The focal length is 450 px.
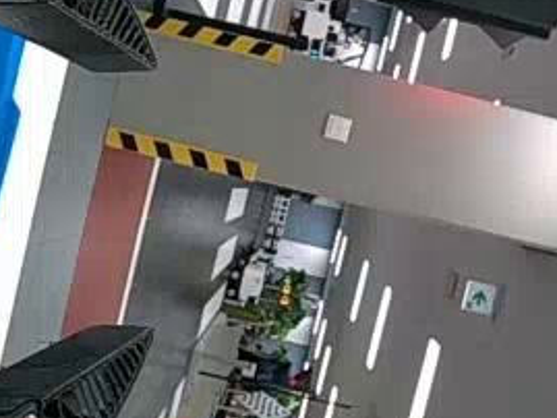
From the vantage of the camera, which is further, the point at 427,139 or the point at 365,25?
the point at 365,25

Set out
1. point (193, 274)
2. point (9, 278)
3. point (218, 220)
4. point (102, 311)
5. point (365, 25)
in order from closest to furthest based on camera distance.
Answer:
point (9, 278), point (102, 311), point (193, 274), point (218, 220), point (365, 25)

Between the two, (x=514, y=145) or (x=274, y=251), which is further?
(x=274, y=251)

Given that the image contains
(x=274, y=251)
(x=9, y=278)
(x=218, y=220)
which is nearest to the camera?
(x=9, y=278)

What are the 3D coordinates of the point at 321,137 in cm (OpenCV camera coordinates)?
(22.7, -36.7, 228.6)

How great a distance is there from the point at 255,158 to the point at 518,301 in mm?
2053

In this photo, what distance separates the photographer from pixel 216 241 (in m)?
6.501

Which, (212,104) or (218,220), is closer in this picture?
(212,104)

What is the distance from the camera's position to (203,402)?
27.996 ft

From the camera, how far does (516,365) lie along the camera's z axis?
2.768 meters

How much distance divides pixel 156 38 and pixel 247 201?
6.718 meters

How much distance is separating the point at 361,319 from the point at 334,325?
278.0cm

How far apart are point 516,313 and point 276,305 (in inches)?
265.57

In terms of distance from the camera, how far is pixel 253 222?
11.050 meters

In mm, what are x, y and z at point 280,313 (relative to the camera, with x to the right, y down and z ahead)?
(64, 2148, 9286)

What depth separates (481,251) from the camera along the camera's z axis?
12.180 feet

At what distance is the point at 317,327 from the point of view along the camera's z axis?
12.831m

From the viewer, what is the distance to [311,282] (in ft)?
45.806

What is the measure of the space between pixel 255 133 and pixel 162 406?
4.340 metres

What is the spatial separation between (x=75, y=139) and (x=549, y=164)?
2.334m

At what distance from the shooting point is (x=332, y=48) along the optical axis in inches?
374.13

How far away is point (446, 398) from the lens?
12.193 ft

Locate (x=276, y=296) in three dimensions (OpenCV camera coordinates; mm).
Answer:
(-21, 1884, 9686)
